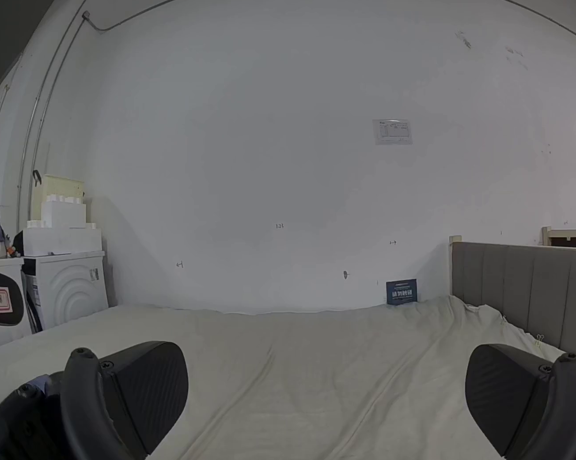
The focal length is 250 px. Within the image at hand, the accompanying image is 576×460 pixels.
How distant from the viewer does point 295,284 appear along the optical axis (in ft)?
4.374

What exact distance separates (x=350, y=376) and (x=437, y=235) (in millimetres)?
995

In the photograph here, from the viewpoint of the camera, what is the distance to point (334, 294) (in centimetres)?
130.2

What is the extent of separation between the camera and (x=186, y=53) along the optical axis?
1.489m

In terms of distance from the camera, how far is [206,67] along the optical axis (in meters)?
1.458

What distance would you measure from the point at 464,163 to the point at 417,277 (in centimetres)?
75.1

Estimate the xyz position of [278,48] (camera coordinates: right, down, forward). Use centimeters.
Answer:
(-11.0, -119.5, 138.6)

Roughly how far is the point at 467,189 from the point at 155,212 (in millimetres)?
1921

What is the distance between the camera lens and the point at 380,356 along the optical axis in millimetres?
664

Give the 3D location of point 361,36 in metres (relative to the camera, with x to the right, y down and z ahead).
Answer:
(0.444, -1.315, 1.306)

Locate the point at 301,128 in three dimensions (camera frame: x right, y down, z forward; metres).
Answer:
(0.062, -0.579, 1.351)

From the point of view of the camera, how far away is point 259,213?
4.509 feet

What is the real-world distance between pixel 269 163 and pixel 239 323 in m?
0.848

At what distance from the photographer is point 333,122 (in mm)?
1325

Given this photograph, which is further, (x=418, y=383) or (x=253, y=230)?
(x=253, y=230)

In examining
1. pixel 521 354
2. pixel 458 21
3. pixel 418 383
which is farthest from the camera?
pixel 458 21

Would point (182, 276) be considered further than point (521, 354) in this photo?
Yes

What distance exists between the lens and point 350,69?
131.4 centimetres

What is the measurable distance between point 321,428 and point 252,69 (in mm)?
1780

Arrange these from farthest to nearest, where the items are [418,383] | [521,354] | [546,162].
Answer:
[546,162] > [418,383] > [521,354]

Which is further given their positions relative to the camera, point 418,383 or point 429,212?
point 429,212

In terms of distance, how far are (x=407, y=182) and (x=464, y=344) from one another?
930mm

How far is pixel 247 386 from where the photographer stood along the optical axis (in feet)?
1.916
